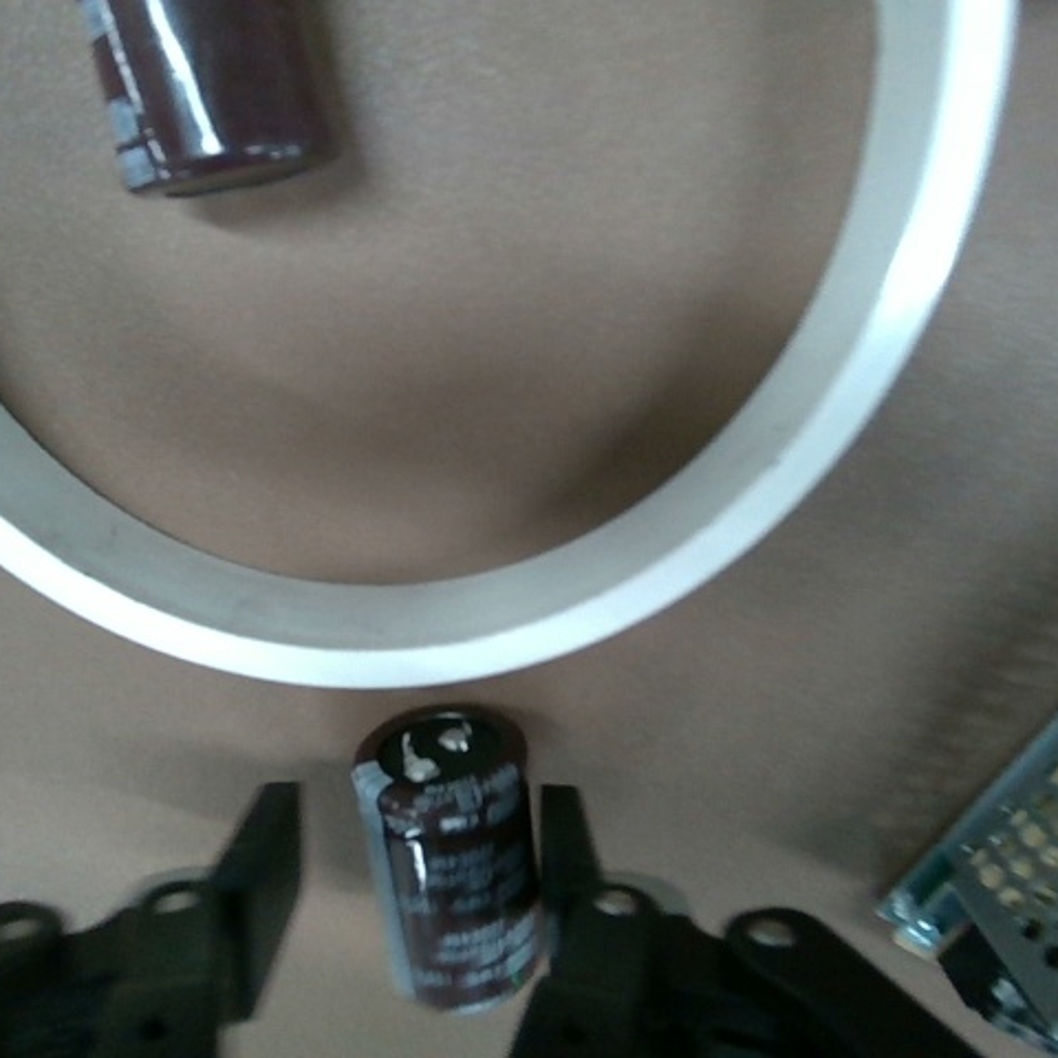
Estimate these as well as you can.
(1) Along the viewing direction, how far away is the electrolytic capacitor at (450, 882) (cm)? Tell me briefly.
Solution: The electrolytic capacitor at (450, 882) appears at a camera distance of 14.0 centimetres.
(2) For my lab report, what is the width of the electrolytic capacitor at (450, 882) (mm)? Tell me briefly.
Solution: The estimated width of the electrolytic capacitor at (450, 882) is 27 millimetres.
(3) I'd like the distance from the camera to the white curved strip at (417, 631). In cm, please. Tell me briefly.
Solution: The distance from the camera to the white curved strip at (417, 631) is 13.6 centimetres.
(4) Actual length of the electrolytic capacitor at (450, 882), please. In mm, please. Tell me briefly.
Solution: End to end, the electrolytic capacitor at (450, 882) spans about 53 millimetres.
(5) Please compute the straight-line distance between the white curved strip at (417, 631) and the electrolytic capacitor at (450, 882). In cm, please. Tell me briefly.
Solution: Straight-line distance, the white curved strip at (417, 631) to the electrolytic capacitor at (450, 882): 4.2 centimetres.
